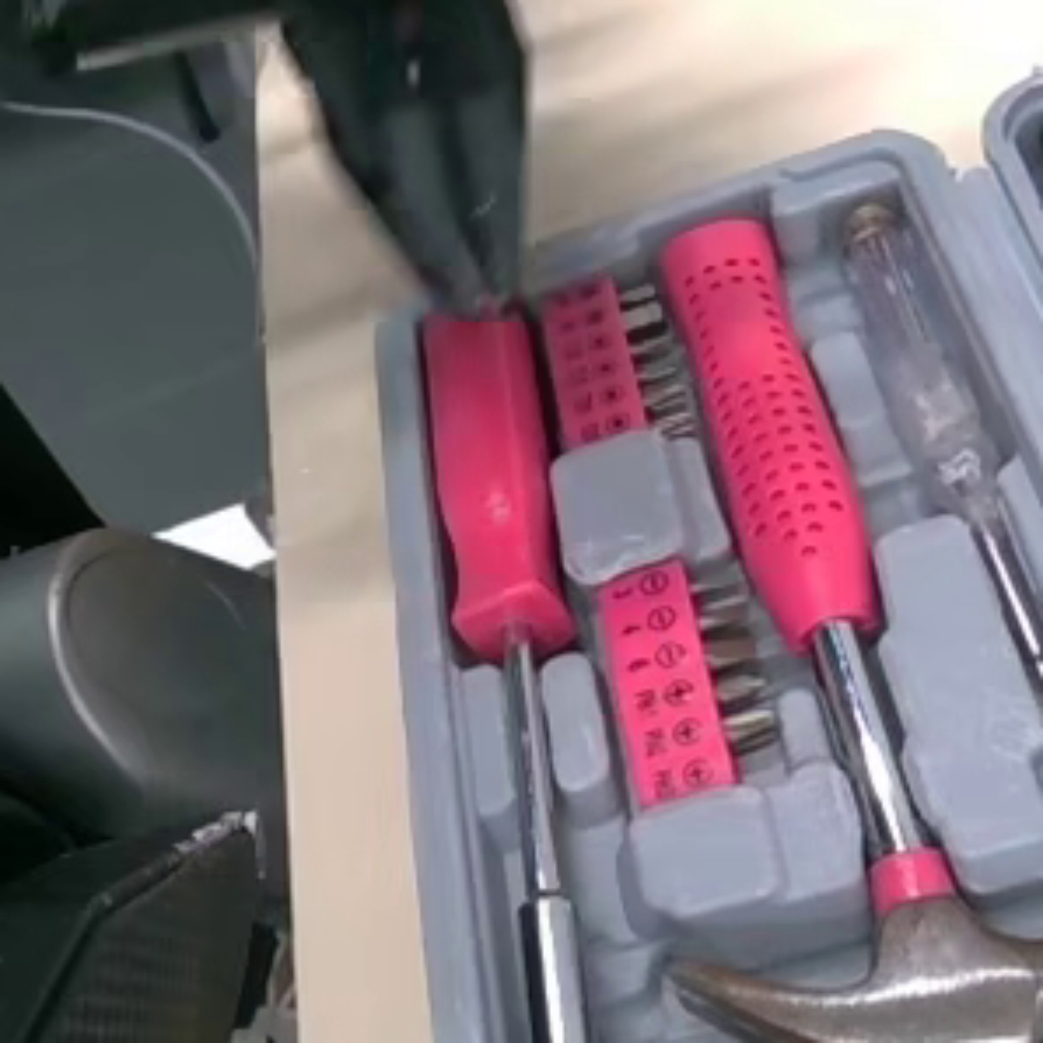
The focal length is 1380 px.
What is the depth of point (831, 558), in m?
0.23
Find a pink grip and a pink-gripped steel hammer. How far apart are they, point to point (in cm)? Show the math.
Pink grip: at (796, 519), depth: about 23.1 cm
Pink-gripped steel hammer: at (960, 1009), depth: about 18.9 cm
Difference in the image plane: about 7.5 cm
Depth difference = 23.1 - 18.9 = 4.2 cm
Distance = sqrt(difference in the image plane^2 + depth difference^2) = sqrt(7.5^2 + 4.2^2) = 8.6 cm
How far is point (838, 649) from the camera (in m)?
0.22
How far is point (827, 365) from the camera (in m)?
0.26
